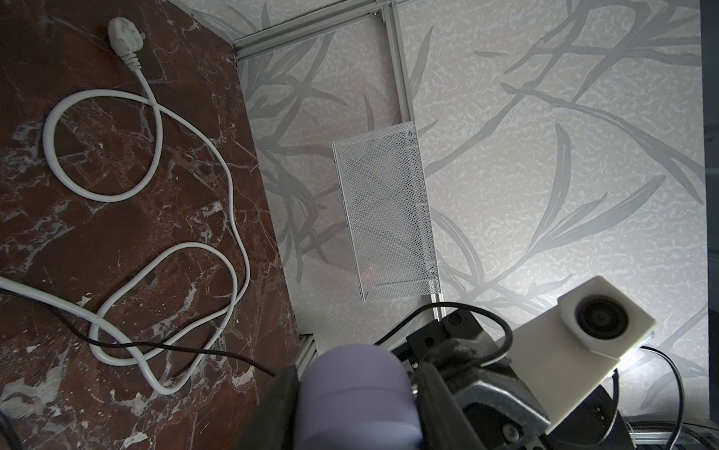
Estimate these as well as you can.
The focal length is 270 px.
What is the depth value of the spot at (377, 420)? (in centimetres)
~7.0 cm.
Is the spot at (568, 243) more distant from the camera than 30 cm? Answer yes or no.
Yes.
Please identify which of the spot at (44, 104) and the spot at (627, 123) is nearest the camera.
The spot at (44, 104).
